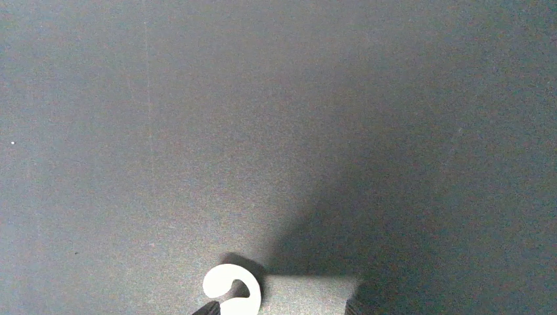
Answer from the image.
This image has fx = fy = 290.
**Question:** Give the depth of the surface at (178, 258) relative to the camera. I need it in centimetres. No need to be exact.
**Answer:** 14 cm

**Question:** The surface at (385, 150) is how far from the camera (centimetres)? No need to be exact.
**Answer:** 11 cm

**Question:** I need to know if the surface at (538, 239) is closer than 21 cm to the camera.
**Answer:** yes

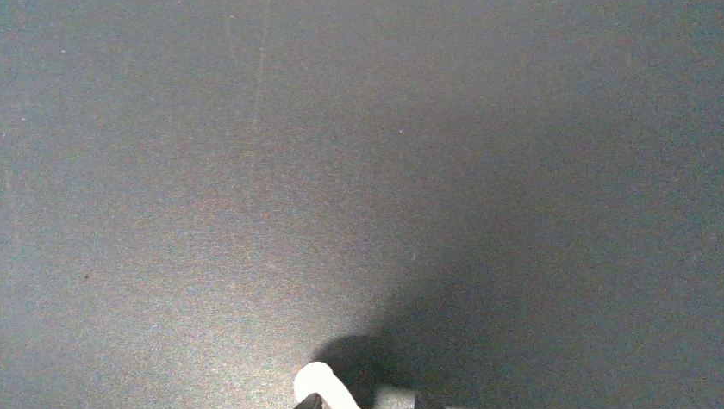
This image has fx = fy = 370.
**Question:** Give the depth of the surface at (291, 57) relative to the camera. I need it in centimetres. No need to be exact.
**Answer:** 13 cm

**Question:** The surface at (277, 99) is how far from the camera (centimetres)? No need to be exact.
**Answer:** 13 cm

**Question:** I need to know if the surface at (339, 214) is closer than 8 cm to the camera.
**Answer:** no

